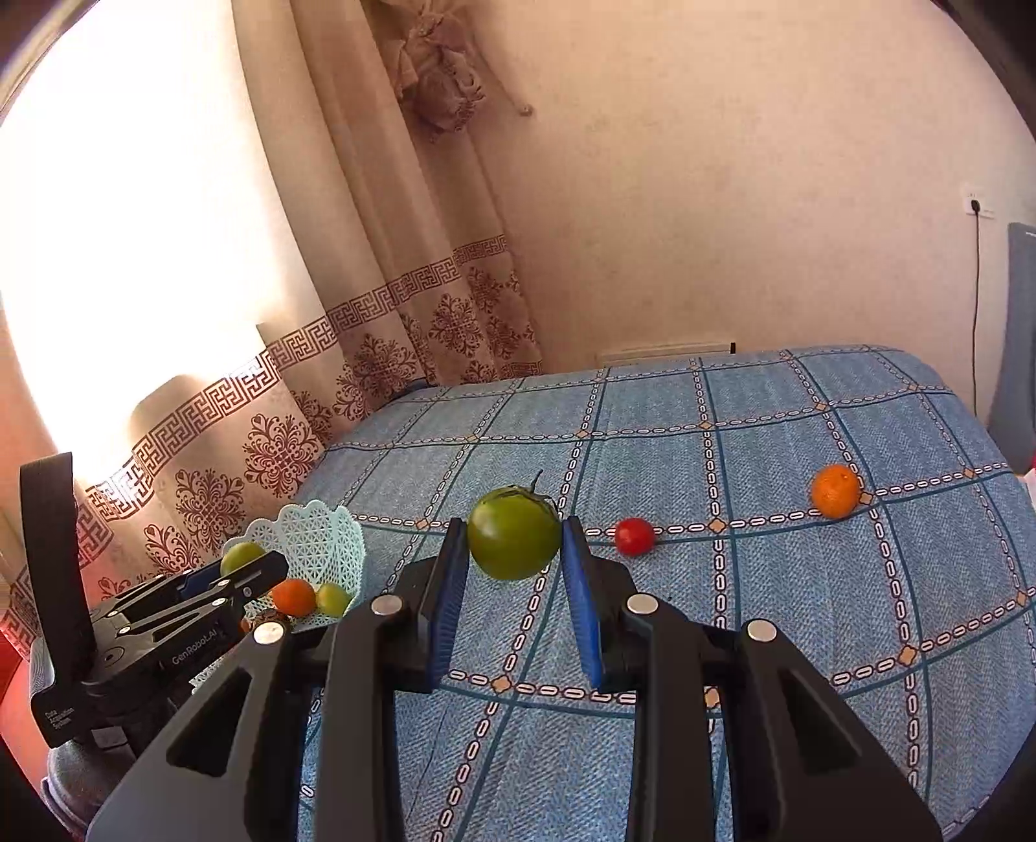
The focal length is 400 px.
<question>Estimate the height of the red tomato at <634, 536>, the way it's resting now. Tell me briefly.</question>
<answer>It stands 19 millimeters high.</answer>
